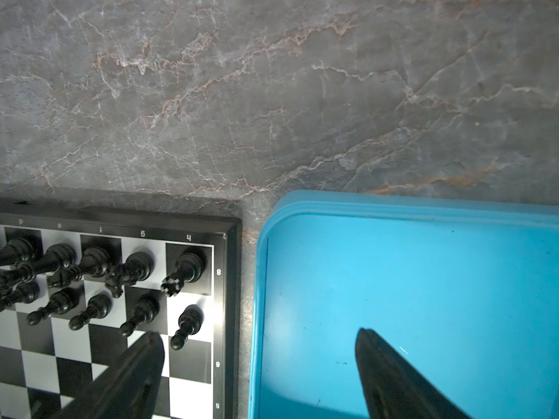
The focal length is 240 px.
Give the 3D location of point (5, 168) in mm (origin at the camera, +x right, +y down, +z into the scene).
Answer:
(-211, -30, 161)

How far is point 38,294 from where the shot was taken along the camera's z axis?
0.517 ft

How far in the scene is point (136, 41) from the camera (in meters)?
0.142

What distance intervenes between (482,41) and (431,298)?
0.449 ft

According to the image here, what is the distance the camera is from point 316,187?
0.150 metres

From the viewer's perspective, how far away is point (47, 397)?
17.3 cm

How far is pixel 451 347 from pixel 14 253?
0.954ft

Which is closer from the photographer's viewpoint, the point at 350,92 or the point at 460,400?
the point at 350,92

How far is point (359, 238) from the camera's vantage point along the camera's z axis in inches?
5.95

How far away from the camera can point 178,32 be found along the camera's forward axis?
5.50 inches

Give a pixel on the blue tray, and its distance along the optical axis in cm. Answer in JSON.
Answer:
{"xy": [439, 290], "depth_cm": 15.4}

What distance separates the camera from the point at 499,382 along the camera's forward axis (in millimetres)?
161

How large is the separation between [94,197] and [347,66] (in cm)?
18.9

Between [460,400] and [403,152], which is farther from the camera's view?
[460,400]

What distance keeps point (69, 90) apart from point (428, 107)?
0.229 meters

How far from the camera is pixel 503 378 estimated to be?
0.528ft

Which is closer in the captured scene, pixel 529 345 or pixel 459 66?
pixel 459 66

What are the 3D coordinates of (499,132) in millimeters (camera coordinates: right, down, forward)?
(119, -39, 140)
